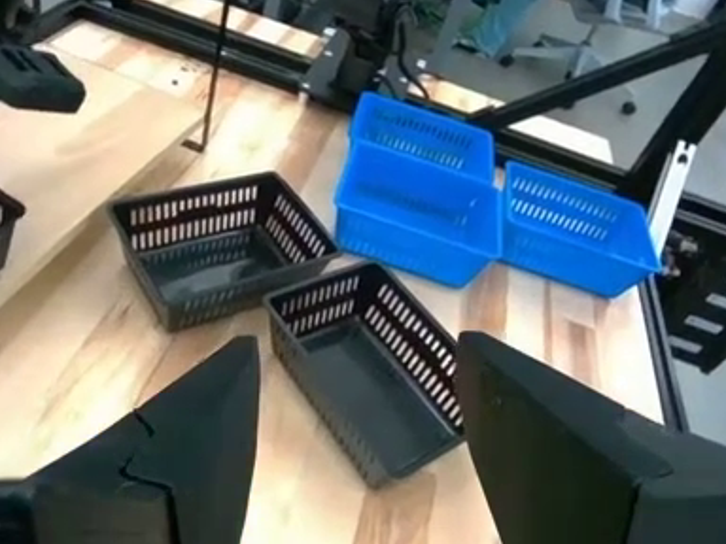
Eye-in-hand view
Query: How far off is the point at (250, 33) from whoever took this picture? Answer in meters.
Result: 0.823 metres
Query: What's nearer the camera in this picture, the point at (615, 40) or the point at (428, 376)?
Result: the point at (428, 376)
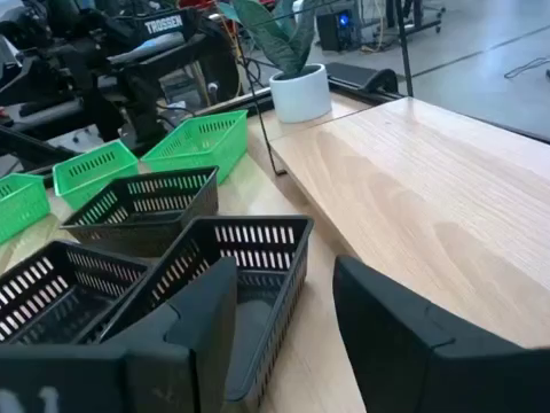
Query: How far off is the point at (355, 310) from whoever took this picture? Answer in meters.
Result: 0.090 metres
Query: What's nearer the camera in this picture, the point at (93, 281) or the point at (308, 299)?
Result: the point at (308, 299)
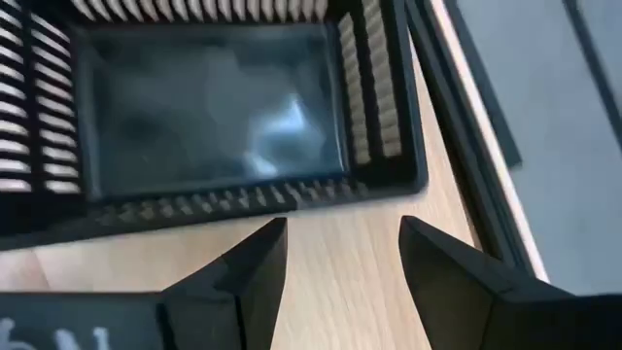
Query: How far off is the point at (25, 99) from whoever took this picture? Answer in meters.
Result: 0.132 metres
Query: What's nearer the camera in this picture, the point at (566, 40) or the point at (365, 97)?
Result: the point at (365, 97)
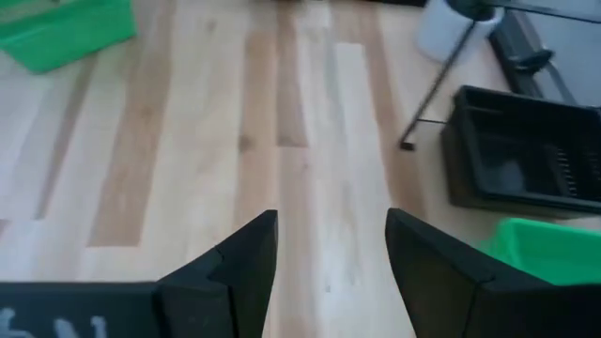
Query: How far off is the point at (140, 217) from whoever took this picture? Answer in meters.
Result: 0.304 metres
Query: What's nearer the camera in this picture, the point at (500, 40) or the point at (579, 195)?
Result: the point at (579, 195)
